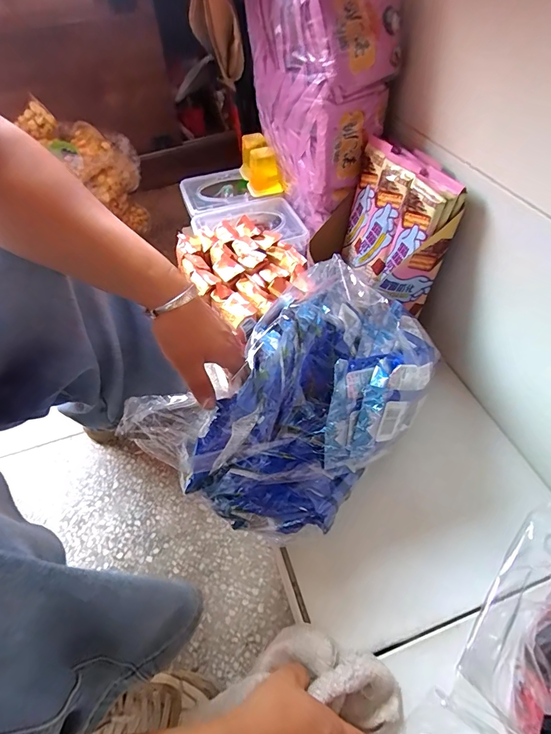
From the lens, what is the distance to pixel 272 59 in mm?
624

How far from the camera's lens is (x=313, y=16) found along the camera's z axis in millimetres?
489

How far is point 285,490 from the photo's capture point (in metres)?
0.42

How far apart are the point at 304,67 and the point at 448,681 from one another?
0.76m

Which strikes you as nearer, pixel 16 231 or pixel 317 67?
pixel 16 231

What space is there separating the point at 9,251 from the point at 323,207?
0.47 m

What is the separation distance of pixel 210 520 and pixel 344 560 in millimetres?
238

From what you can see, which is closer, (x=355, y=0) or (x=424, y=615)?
(x=424, y=615)

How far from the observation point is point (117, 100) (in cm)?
121.0

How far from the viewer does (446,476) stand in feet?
1.72

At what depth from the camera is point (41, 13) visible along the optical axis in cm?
81.7

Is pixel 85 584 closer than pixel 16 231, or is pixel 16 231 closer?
pixel 85 584

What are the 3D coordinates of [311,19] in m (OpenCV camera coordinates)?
(0.046, -0.442, 0.495)

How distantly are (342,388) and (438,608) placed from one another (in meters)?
0.26

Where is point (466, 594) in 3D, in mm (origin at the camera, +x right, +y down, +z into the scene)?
(213, 253, 434)

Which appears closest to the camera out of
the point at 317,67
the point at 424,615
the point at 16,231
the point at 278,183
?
the point at 16,231

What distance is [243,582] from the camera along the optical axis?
0.56m

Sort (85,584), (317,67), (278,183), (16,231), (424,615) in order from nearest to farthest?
(85,584)
(16,231)
(424,615)
(317,67)
(278,183)

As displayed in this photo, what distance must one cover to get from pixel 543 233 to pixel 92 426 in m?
0.68

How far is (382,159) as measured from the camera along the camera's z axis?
0.56m

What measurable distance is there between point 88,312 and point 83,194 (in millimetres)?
134

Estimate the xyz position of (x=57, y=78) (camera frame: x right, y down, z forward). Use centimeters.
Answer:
(-57.8, -76.6, 103.5)

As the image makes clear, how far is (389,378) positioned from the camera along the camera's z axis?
17.07 inches
